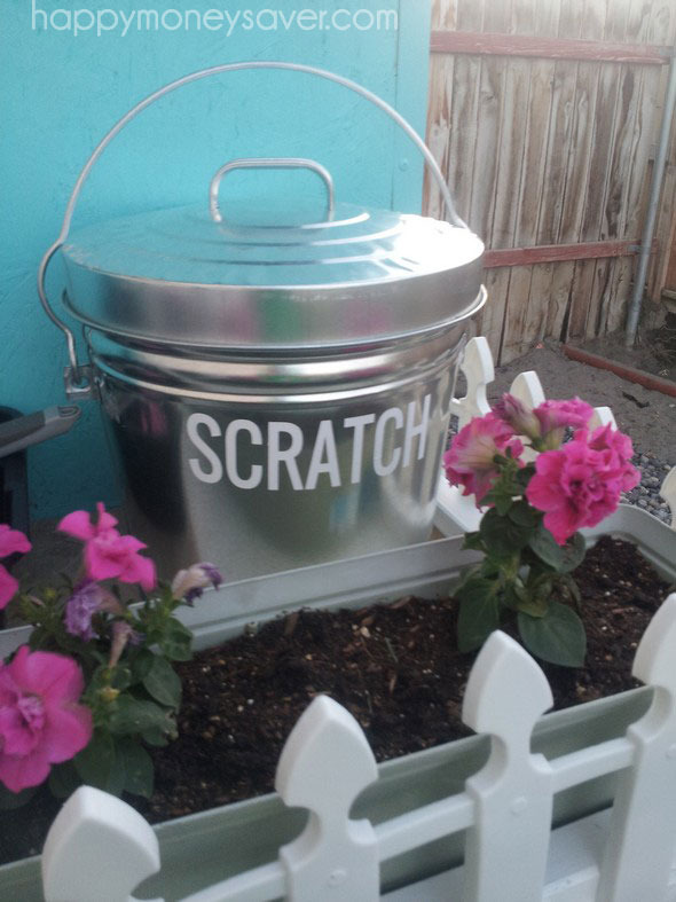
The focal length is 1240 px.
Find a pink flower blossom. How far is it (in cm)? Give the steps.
Position in the image: (581, 481)
Edge pixels: (544, 518), (626, 437)
Size in pixels = √((626 - 544)² + (518 - 437)²) = 115 px
True size ≈ 7.1 cm
Distance = focal length · true size / size in pixels = 1240 · 7.1 / 115 = 76.6 cm
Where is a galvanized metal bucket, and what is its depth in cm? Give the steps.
Position in the image: (273, 365)
Edge pixels: (126, 117), (383, 548)
Size in pixels = √((383 - 126)² + (548 - 117)²) = 502 px
True size ≈ 37.2 cm
Distance = focal length · true size / size in pixels = 1240 · 37.2 / 502 = 91.9 cm
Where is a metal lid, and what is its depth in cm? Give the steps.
Position in the image: (273, 276)
Edge pixels: (70, 276), (479, 273)
Size in pixels = √((479 - 70)² + (276 - 273)²) = 409 px
True size ≈ 29.6 cm
Distance = focal length · true size / size in pixels = 1240 · 29.6 / 409 = 89.7 cm
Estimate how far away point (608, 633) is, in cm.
88.1
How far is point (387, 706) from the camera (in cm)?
81.9
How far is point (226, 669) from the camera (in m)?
0.84
